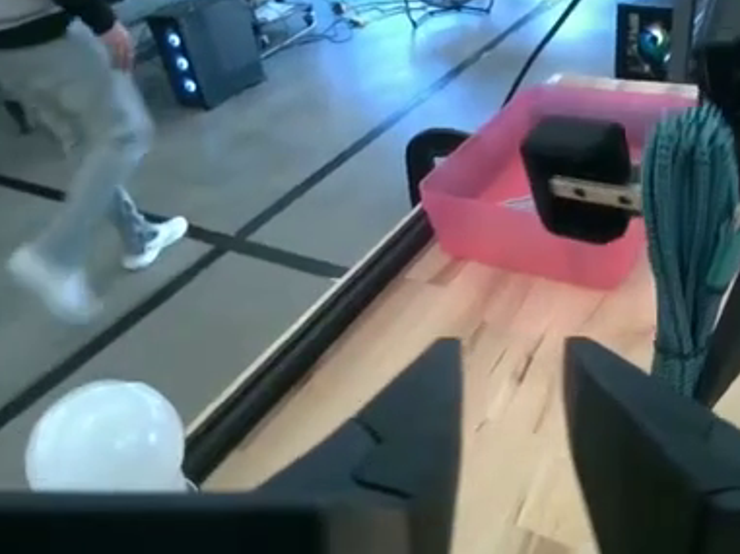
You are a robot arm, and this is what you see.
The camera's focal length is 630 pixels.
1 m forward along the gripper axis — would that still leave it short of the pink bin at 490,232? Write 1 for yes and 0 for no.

0

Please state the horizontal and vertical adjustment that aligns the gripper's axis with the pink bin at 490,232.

right by 0.015 m, then down by 0.102 m

